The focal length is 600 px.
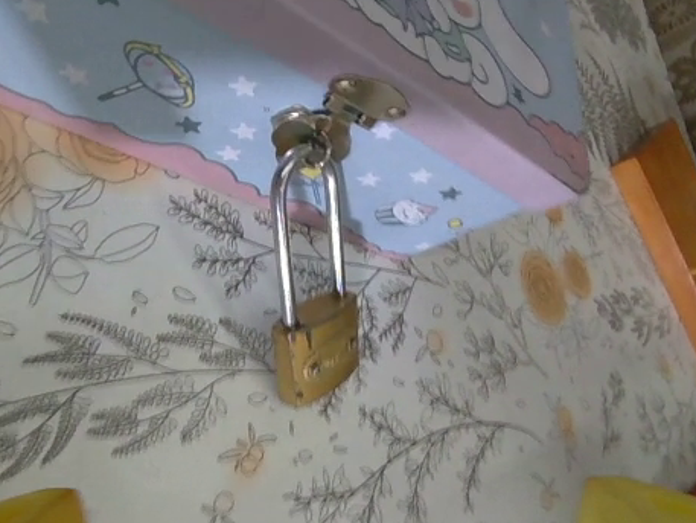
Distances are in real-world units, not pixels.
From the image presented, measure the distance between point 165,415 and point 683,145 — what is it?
466 mm

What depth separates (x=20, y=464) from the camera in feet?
0.408

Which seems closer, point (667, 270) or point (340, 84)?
point (340, 84)

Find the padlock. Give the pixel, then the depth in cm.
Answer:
[314,363], 16.8 cm

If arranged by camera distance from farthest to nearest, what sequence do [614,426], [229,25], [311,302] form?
[614,426] → [311,302] → [229,25]

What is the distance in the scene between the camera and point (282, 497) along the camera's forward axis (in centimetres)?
16.7

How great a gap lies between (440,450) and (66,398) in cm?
13.5

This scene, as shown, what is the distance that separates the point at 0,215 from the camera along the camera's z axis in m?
0.138

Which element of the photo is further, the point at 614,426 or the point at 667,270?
the point at 667,270

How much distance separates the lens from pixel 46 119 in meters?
0.152

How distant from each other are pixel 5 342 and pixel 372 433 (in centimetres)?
11.6

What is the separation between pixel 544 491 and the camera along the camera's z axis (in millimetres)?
253

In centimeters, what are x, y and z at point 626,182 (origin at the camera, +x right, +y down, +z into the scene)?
(18.6, -5.3, 40.9)

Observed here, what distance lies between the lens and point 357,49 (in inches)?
4.98

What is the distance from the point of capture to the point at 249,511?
0.158 m

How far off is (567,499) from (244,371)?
175 millimetres

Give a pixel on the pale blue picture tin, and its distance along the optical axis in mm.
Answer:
(133, 81), 138 mm

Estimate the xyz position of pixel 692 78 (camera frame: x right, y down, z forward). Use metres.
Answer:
(0.347, -0.184, 0.622)

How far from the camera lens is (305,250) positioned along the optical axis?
0.661 ft
